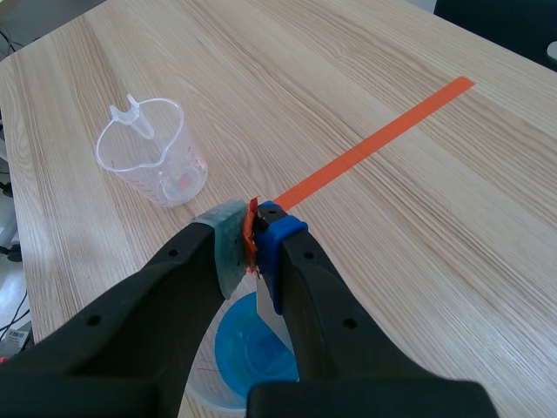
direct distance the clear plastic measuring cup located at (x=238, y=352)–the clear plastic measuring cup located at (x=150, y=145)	9.5 inches.
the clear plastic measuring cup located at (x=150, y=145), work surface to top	3.4 inches.
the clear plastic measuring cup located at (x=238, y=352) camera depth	10.5 inches.
